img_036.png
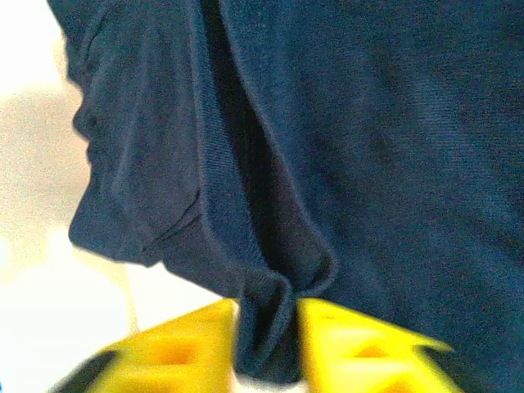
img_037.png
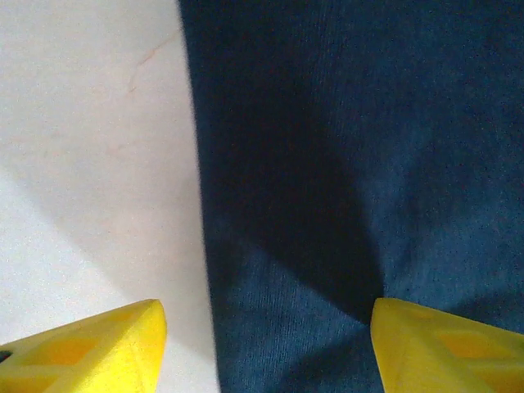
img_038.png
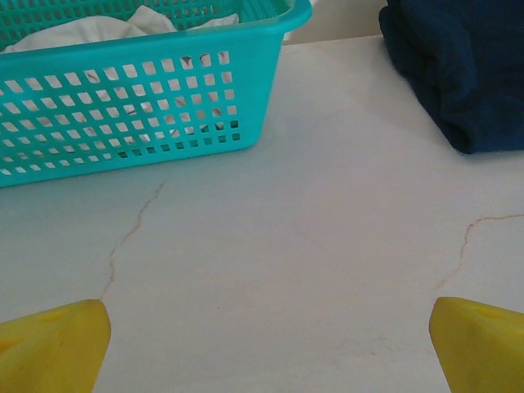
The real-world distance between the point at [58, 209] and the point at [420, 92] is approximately 31.6 cm.
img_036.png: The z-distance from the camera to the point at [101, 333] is 36.7 cm.
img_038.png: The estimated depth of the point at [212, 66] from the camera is 18.1 cm.
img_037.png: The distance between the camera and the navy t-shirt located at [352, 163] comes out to 11.3 cm.
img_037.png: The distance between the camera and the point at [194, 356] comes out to 14.5 cm.
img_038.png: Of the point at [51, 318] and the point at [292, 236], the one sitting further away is the point at [292, 236].
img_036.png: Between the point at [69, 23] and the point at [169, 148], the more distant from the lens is the point at [69, 23].
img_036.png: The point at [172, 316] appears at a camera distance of 29.5 cm.
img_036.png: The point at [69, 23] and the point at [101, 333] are 32.1 cm apart.
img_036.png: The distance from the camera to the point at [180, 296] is 27.1 cm.
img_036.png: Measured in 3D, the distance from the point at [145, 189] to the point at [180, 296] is 9.9 cm.
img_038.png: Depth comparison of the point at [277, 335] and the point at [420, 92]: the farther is the point at [420, 92].
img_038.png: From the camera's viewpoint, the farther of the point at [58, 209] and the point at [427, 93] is the point at [427, 93].
